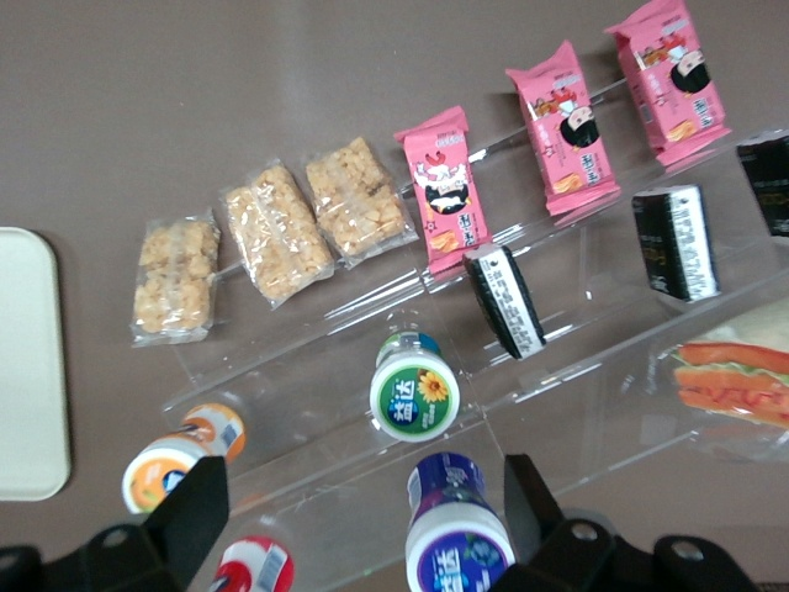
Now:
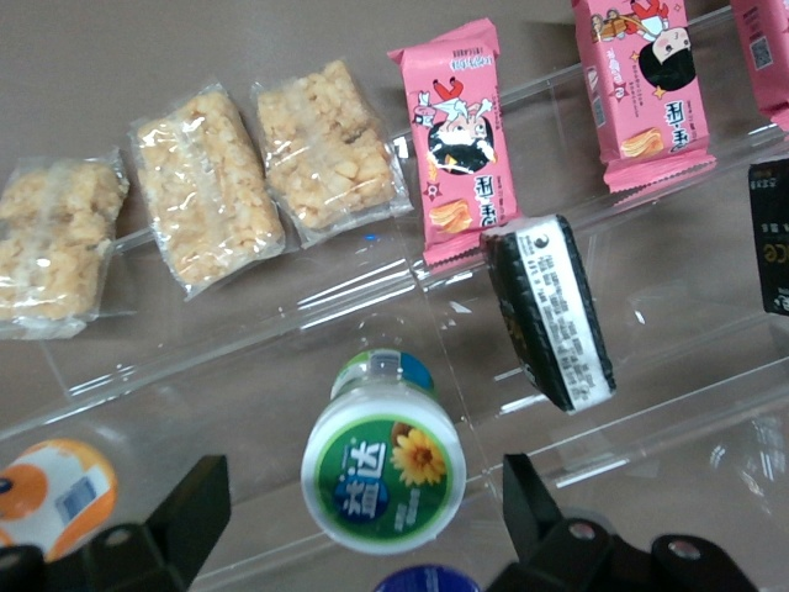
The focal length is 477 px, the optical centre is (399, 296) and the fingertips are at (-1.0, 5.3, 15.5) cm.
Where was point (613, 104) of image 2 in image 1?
[545, 159]
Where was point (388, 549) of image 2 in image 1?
[420, 438]
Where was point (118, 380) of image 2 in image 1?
[226, 367]
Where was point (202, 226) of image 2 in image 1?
[278, 259]
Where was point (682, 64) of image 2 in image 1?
[589, 130]
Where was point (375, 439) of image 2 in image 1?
[408, 378]
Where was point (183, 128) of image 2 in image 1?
[258, 193]
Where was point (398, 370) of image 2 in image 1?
[417, 343]
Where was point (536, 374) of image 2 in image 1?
[500, 339]
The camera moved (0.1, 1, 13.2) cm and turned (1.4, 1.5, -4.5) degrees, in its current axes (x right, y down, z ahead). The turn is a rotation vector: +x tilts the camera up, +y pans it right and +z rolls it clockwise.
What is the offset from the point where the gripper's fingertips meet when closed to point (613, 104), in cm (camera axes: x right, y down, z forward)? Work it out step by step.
Same point in image 1: (545, 159)
Lens distortion: small
Without the rotation = (545, 159) rotated by (-1.4, -1.5, 4.5) degrees = (540, 184)
Disparity in y = 184 - 104 = 80 px
Pixels from centre = 184 - 296 = -112 px
Depth = (focal length * move down - pixels from centre * move ahead) / disparity = (477 * 1 - (-112) * 13.2) / 80 = (477 - (-1478.4)) / 80 = 1955.4 / 80 = 24.4 cm
Right of the camera: about 11.1 cm
Down from the camera: about -10.0 cm
Offset = (right, down, depth) - fingertips = (11.1, -10.0, 24.4) - (-1.0, 5.3, 15.5) = (12.1, -15.3, 8.9) cm
Between the fingers? no
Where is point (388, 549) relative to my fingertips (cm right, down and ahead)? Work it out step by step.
Same point in image 1: (420, 438)
Lens distortion: small
Without the rotation = (420, 438) rotated by (-1.4, -1.5, 4.5) degrees = (396, 451)
Disparity in y = 451 - 549 = -98 px
Pixels from centre = 451 - 296 = 155 px
Depth = (focal length * move down - pixels from centre * move ahead) / disparity = (477 * 1 - 155 * 13.2) / (-98) = (477 - 2046) / (-98) = -1569 / (-98) = 16.0 cm
Right of the camera = (x - centre x) * depth / focal length = (388 - 399) * 16.0 / 477 = -0.4 cm
Down from the camera = (y - centre y) * depth / focal length = (549 - 296) * 16.0 / 477 = 8.5 cm
Offset = (right, down, depth) - fingertips = (-0.4, 8.5, 16.0) - (-1.0, 5.3, 15.5) = (0.6, 3.2, 0.5) cm
Between the fingers? no
